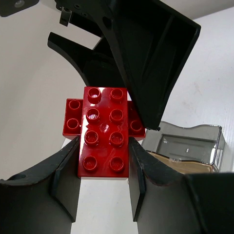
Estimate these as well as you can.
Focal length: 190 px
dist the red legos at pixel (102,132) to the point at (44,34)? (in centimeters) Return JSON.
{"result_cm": 66.7}
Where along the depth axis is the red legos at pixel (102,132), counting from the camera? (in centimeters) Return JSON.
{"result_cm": 12.6}
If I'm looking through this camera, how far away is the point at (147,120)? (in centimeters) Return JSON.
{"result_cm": 13.9}
